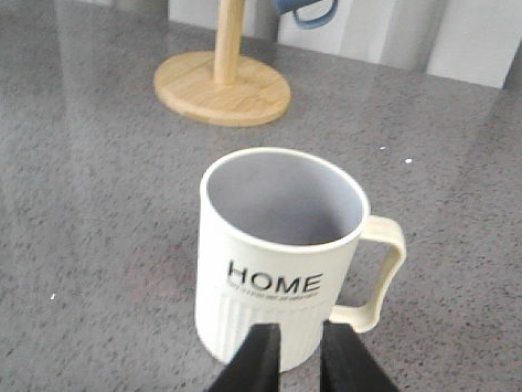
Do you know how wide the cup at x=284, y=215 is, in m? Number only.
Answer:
0.104
